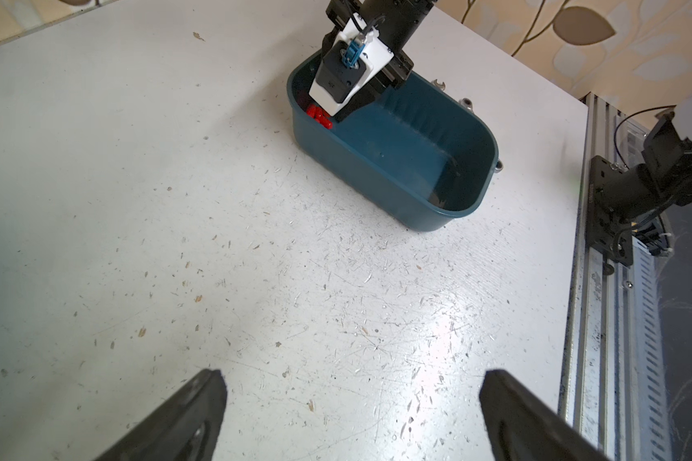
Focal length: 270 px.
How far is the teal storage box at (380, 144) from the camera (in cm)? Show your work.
True size ≈ 16.7 cm
Edge pixels: (351, 186), (426, 81)
Size in pixels = √((426 − 351)² + (186 − 81)²) = 129 px
Distance from the camera = focal length × true size ÷ size in pixels = 270 × 16.7 ÷ 129 = 35.0 cm
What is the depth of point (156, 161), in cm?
28.4
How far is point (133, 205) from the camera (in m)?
0.260
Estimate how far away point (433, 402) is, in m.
0.256
